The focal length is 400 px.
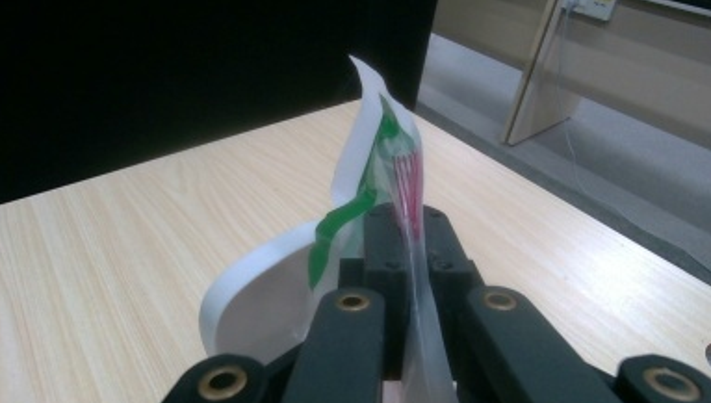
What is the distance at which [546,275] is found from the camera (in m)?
0.388

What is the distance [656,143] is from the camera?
2040 millimetres

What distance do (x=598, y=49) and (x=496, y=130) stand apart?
1.940 ft

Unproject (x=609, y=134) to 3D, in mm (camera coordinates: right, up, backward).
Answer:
(1332, 349, -2080)

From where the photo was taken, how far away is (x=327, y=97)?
3.713ft

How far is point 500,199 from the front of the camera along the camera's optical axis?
47.6cm

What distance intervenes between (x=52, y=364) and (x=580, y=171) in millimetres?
1967

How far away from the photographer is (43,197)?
41.5 centimetres

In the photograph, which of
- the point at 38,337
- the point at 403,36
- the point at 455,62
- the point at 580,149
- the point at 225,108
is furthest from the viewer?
the point at 455,62

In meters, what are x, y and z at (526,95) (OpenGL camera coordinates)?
(0.719, 0.444, -1.686)

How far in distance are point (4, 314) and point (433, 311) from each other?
37.7cm

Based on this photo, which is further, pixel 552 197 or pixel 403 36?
pixel 403 36

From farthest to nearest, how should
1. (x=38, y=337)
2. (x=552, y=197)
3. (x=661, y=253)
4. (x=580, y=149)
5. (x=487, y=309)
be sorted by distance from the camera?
1. (x=580, y=149)
2. (x=661, y=253)
3. (x=552, y=197)
4. (x=38, y=337)
5. (x=487, y=309)

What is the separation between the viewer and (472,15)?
176.7cm

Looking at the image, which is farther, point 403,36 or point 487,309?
point 403,36

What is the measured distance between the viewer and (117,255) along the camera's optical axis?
0.365 meters

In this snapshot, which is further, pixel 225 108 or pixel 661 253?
pixel 661 253

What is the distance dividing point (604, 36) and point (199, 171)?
5.036 ft

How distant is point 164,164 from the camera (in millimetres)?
473

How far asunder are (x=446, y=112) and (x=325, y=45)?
1.211 m

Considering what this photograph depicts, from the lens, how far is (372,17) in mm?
1122

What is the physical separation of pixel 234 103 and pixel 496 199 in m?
0.653

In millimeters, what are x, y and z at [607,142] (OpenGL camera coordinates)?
(1286, 302, -2023)
